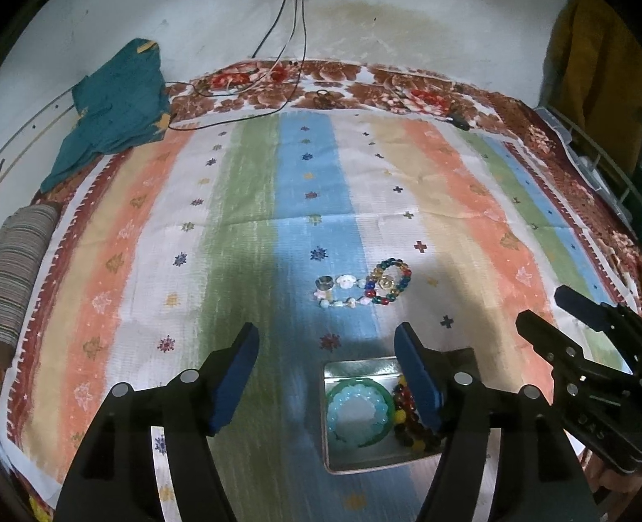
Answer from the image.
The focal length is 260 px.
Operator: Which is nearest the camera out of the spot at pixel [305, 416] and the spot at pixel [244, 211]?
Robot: That's the spot at pixel [305, 416].
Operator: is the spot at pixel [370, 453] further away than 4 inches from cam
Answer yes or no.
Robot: Yes
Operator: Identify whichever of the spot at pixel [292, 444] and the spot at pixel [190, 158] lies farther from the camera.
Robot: That's the spot at pixel [190, 158].
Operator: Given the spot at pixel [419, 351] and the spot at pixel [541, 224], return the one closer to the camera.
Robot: The spot at pixel [419, 351] is the nearer one.
